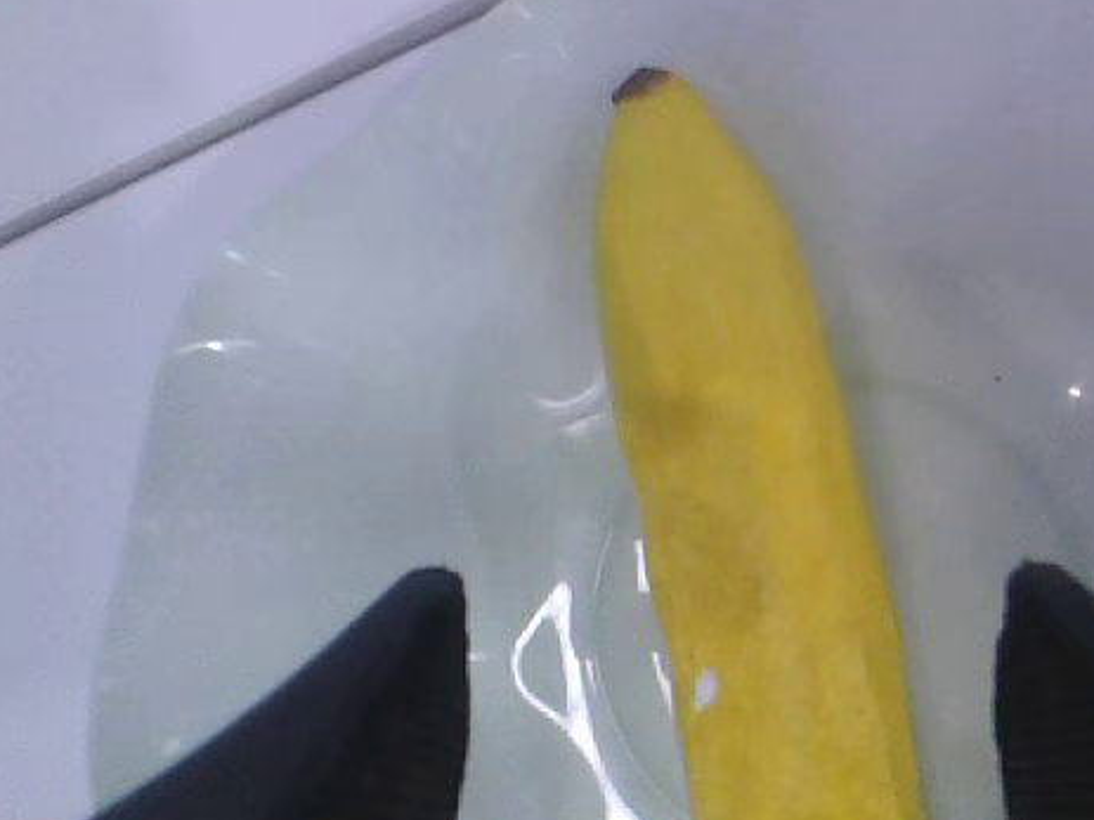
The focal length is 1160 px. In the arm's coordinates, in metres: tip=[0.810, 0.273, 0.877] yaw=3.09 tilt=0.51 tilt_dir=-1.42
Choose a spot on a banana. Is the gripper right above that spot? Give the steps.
Banana: at (790, 691)
Spot straight below the gripper: (766, 604)
Offset right in the image: about 0.003 m
Offset up in the image: about -0.013 m
Image right, in the arm's axes = (cos(yaw), sin(yaw)) = (cos(3.09), sin(3.09)) = (-0.999, 0.052)
Image up, in the arm's axes = (-sin(yaw), cos(yaw)) = (-0.052, -0.999)
Move = offset right * image right + offset up * image up = 0.003 * (-0.999, 0.052) + (-0.013) * (-0.052, -0.999) = (-0.002, 0.013) m
New position = tip + move = (0.810, 0.273) + (-0.002, 0.013) = (0.808, 0.286) m
Distance to move = sqrt((-0.002)^2 + 0.013^2) = 0.013 m
Lined up (within 0.02 m)? 0.013 < 0.02, so yes
